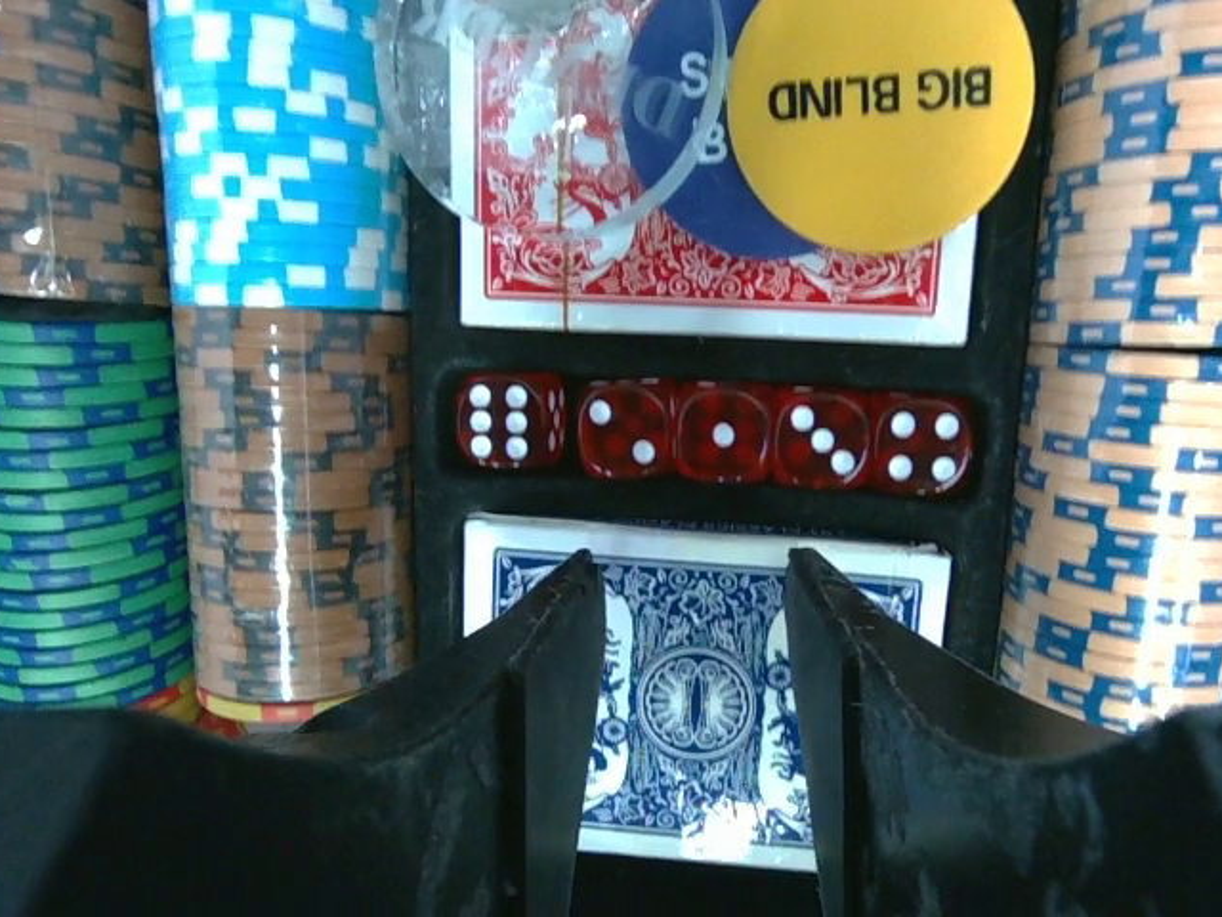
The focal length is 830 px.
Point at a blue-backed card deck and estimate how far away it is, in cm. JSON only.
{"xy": [694, 791], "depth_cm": 15.7}
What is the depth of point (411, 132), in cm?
13.9
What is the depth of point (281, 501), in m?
0.136
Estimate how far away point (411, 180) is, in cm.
14.6
